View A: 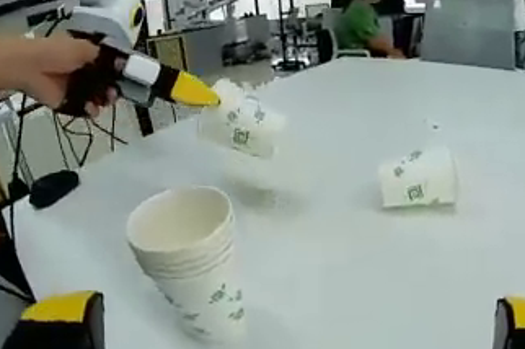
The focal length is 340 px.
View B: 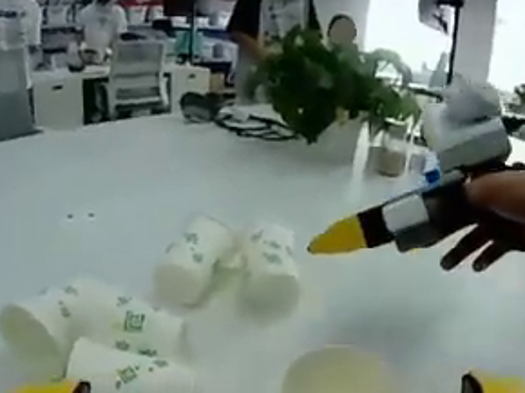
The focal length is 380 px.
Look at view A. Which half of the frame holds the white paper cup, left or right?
Right
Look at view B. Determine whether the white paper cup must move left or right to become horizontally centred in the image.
Right
